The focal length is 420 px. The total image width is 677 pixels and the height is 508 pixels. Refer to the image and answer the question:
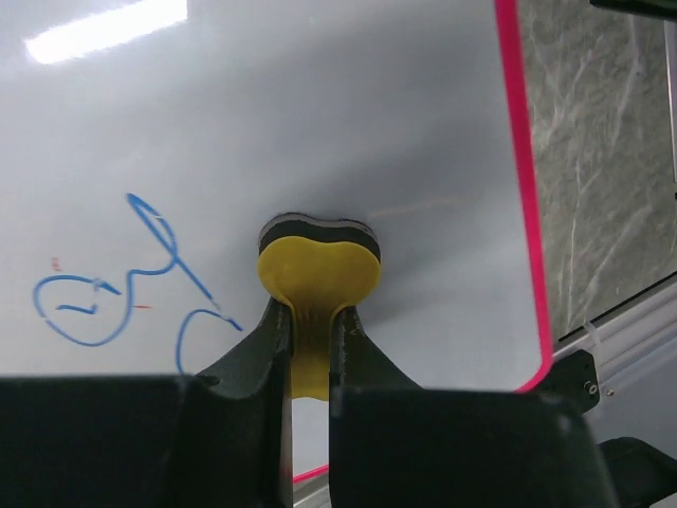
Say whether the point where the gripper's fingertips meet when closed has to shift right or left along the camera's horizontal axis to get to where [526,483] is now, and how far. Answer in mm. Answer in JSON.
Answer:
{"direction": "right", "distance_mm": 20}

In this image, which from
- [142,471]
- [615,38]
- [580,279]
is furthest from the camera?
[580,279]

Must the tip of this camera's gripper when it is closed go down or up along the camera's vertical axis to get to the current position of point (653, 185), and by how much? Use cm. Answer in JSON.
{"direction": "up", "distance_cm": 8.4}

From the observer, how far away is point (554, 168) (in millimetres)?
343

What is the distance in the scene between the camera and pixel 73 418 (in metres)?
0.032

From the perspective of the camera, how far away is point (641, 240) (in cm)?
39.5

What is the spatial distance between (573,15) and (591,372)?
32.2cm

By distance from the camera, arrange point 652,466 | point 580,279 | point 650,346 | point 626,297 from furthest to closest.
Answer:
1. point 650,346
2. point 626,297
3. point 580,279
4. point 652,466

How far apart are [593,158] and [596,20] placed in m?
0.106

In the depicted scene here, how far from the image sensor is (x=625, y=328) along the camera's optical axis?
1.372 feet

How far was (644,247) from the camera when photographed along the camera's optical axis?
39.8cm

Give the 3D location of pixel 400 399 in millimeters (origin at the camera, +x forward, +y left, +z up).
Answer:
(33, -5, -12)

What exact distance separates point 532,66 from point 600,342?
27.7cm

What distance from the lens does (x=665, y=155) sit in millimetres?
376

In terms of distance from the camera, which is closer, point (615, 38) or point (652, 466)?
point (652, 466)

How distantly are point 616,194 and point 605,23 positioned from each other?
0.142m

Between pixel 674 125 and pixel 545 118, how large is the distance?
143 millimetres

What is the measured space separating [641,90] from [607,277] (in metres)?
0.168

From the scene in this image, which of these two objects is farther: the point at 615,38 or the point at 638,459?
the point at 615,38

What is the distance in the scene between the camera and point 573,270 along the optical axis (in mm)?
379

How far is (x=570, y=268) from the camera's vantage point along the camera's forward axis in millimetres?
377

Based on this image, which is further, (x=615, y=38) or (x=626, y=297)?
(x=626, y=297)

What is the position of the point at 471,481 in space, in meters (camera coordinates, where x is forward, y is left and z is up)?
(0.030, -0.010, -0.016)

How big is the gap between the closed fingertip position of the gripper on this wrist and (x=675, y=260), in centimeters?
44.2

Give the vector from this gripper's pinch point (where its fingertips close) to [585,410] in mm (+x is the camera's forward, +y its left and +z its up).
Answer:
(271, -261, -140)

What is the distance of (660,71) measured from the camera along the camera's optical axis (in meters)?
0.350

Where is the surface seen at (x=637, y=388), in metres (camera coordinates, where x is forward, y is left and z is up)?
(0.449, -0.330, -0.145)
